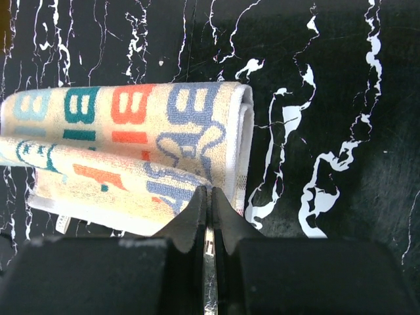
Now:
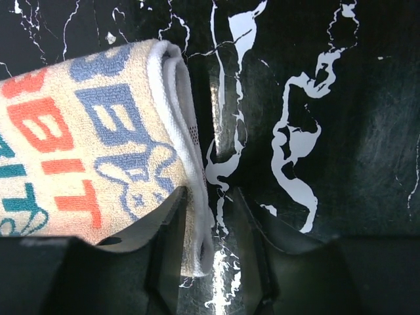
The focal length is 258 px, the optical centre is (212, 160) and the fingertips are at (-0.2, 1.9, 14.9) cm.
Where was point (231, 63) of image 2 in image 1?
[279, 137]
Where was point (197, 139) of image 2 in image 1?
[245, 186]
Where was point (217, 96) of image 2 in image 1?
[265, 157]
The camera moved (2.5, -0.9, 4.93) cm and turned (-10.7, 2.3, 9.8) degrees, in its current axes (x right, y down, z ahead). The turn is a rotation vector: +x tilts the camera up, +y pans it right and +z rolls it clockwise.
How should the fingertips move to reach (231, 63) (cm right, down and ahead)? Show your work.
Match in image 1: (279, 137)
Lens distortion: small
Corrected for the turn = (279, 137) rotated by (10.7, -2.3, -9.8) degrees = (261, 77)
Disparity in x = 261 − 231 = 30 px
Pixels from centre = 261 − 212 = 49 px
Depth = (focal length × move right − pixels from centre × move ahead) ÷ disparity = (258 × 2.5 − 49 × 4.93) ÷ 30 = (645 − 241.57) ÷ 30 = 403.43 ÷ 30 = 13.4 cm
Right of the camera = (x − centre x) × depth ÷ focal length = (231 − 212) × 13.4 ÷ 258 = 1.0 cm
Down from the camera = (y − centre y) × depth ÷ focal length = (63 − 160) × 13.4 ÷ 258 = -5.0 cm
From the fingertips = (right, down, depth) − fingertips = (1.0, -5.0, 13.4) − (-0.2, 1.9, 14.9) = (1.2, -6.9, -1.5) cm
Is that point where the fingertips would close? no
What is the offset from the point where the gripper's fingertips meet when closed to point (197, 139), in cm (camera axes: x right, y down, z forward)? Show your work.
Match in image 1: (245, 186)
Lens distortion: small
Corrected for the turn = (245, 186) rotated by (10.7, -2.3, -9.8) degrees = (234, 133)
Disparity in x = 234 − 197 = 37 px
Pixels from centre = 234 − 212 = 22 px
Depth = (focal length × move right − pixels from centre × move ahead) ÷ disparity = (258 × 2.5 − 22 × 4.93) ÷ 37 = (645 − 108.46) ÷ 37 = 536.54 ÷ 37 = 14.5 cm
Right of the camera = (x − centre x) × depth ÷ focal length = (197 − 212) × 14.5 ÷ 258 = -0.8 cm
Down from the camera = (y − centre y) × depth ÷ focal length = (139 − 160) × 14.5 ÷ 258 = -1.2 cm
From the fingertips = (right, down, depth) − fingertips = (-0.8, -1.2, 14.5) − (-0.2, 1.9, 14.9) = (-0.6, -3.1, -0.4) cm
Is that point where the fingertips would close? no
